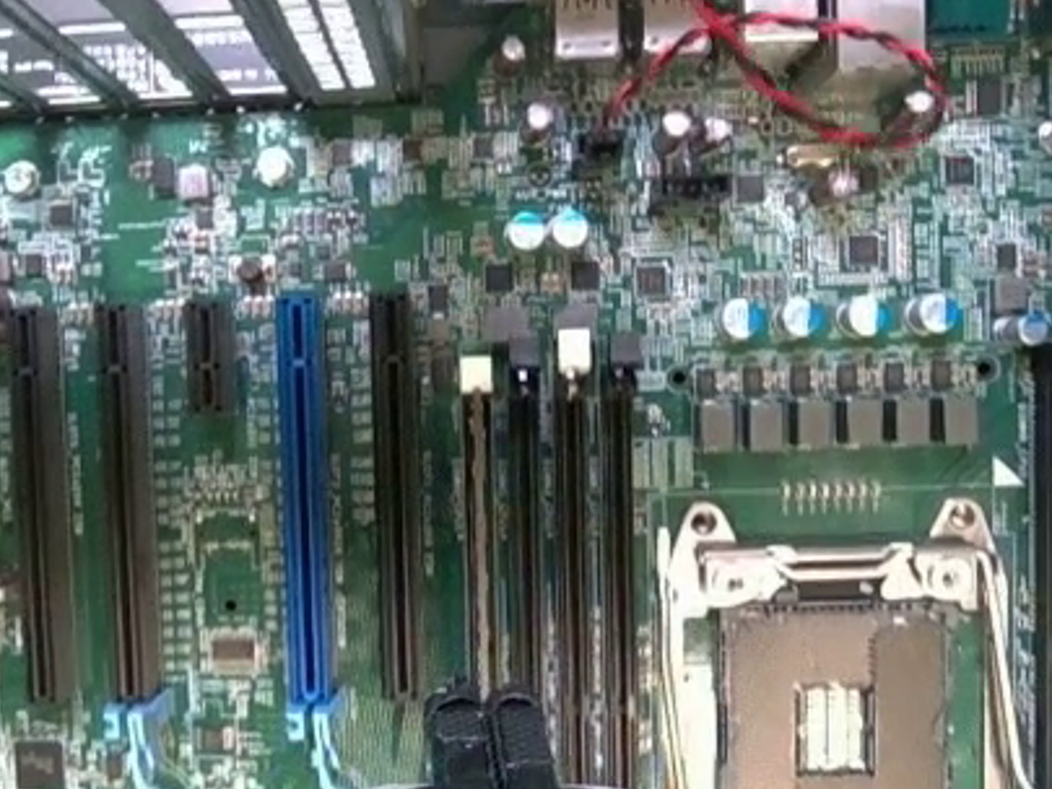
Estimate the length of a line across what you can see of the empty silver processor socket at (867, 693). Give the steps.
Physical size ≈ 7.2 cm
Endpoints: (678, 696), (1011, 692)
Apparent size = √((1011 - 678)² + (696 - 692)²) = 333 px
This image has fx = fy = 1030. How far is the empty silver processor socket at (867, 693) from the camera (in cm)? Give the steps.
Distance = focal length · physical size / apparent size = 1030 · 7.2 / 333 = 22.3 cm
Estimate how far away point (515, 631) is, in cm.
23.0
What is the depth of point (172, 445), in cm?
23.6
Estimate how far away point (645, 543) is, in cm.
22.9
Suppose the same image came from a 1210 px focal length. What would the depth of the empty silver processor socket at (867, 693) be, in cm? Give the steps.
Distance = focal length · physical size / apparent size = 1210 · 7.2 / 333 = 26.2 cm
